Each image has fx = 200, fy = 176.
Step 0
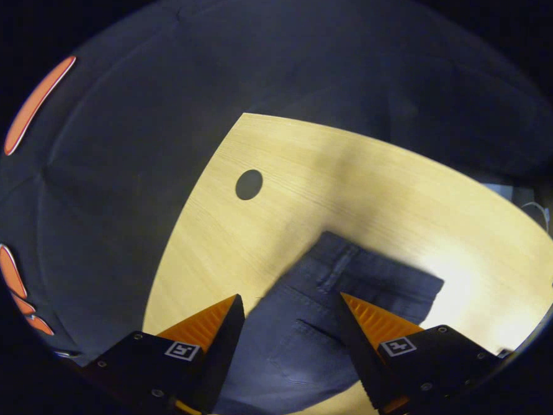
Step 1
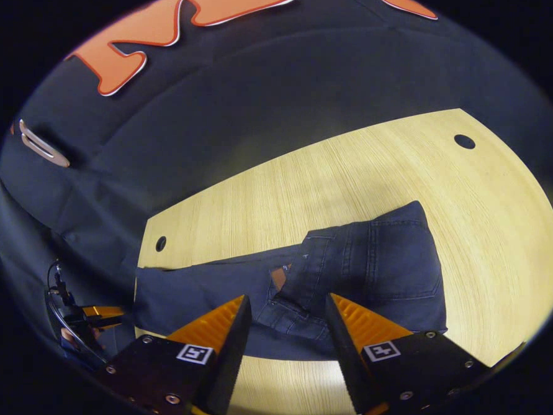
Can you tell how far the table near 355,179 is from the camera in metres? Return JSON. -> {"estimate_m": 0.367}
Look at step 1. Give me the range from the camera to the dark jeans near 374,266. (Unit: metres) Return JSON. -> {"estimate_m": 0.222}
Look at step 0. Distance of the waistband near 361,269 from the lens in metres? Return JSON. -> {"estimate_m": 0.194}
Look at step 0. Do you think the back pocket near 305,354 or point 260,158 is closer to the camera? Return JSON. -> {"estimate": "back pocket near 305,354"}
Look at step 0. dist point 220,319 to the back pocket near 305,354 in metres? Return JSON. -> {"estimate_m": 0.168}
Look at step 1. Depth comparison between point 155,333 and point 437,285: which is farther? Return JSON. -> {"estimate": "point 155,333"}
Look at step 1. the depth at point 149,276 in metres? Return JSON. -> {"estimate_m": 0.461}
